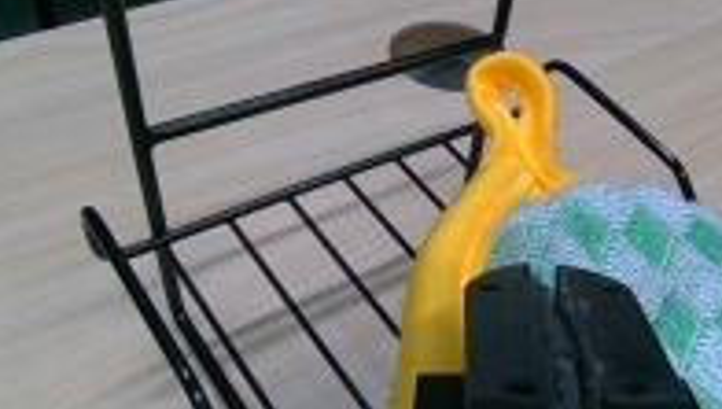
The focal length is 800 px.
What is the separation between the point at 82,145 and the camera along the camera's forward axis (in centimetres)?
28.9

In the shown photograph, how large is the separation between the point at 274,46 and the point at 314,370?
0.522ft

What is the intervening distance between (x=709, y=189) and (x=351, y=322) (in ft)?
0.487

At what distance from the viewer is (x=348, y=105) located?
1.031ft

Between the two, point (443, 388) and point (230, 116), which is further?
point (230, 116)

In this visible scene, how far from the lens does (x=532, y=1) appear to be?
1.231 feet

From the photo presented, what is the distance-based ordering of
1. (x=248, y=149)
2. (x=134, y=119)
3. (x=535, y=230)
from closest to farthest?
(x=535, y=230) → (x=134, y=119) → (x=248, y=149)

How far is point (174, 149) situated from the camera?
0.956 ft

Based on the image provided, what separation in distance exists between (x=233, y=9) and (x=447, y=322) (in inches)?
10.35

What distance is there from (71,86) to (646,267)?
234 mm

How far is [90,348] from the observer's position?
0.230 metres

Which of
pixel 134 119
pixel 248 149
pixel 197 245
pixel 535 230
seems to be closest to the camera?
pixel 535 230

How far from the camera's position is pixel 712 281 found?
0.145 metres

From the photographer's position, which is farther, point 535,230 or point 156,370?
point 156,370

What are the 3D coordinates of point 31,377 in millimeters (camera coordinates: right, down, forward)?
(-86, 47, 222)

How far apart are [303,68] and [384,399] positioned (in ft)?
0.512

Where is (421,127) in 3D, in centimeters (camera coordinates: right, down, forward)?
(2.4, -2.9, 30.8)

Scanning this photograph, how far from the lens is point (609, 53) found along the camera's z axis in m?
0.350

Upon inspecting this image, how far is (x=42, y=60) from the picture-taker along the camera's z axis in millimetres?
321

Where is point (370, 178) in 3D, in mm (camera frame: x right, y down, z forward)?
(4, -9, 285)

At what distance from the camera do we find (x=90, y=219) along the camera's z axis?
7.33 inches

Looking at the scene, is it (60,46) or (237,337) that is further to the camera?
(60,46)

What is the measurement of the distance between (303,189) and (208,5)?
0.157 m
